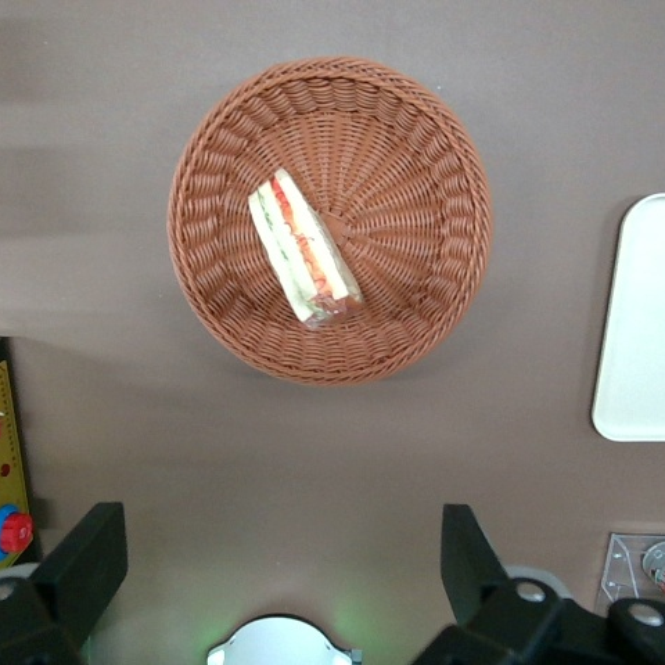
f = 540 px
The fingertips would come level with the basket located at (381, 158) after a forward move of 37 cm.
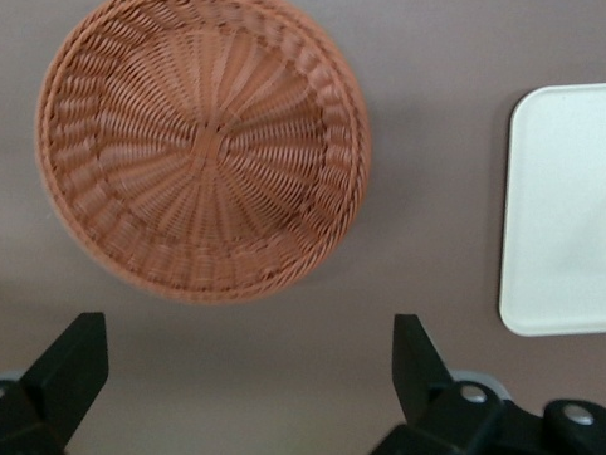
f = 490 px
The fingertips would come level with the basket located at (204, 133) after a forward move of 31 cm.
